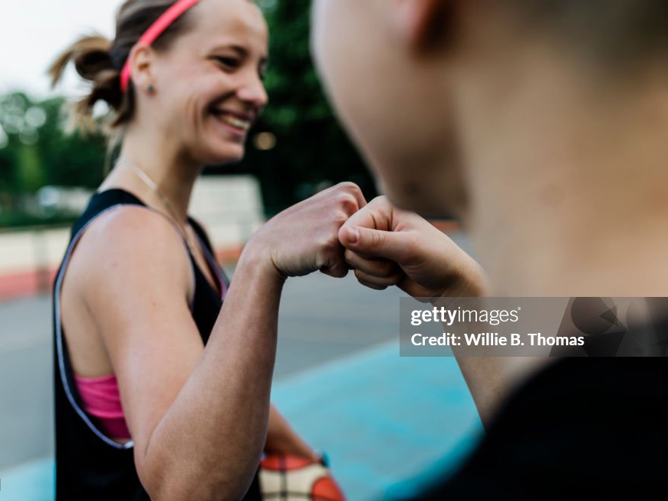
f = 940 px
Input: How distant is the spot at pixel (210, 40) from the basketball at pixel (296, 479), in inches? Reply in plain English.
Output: Looks like 24.5 in.
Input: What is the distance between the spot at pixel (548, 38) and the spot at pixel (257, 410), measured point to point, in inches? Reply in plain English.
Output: approx 20.3 in
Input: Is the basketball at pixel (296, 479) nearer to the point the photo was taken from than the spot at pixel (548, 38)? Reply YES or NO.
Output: NO
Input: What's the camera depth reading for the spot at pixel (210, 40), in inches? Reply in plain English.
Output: It's roughly 50.5 in from the lens.
